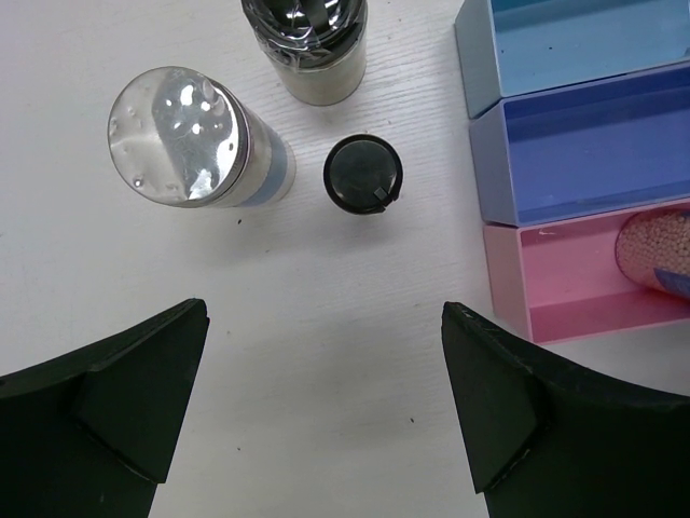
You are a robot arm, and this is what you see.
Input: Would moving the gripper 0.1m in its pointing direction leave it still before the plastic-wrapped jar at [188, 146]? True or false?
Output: false
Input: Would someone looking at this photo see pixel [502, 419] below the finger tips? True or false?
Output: true
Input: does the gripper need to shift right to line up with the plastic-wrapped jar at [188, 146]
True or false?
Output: false
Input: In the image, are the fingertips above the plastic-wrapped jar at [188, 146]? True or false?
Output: false
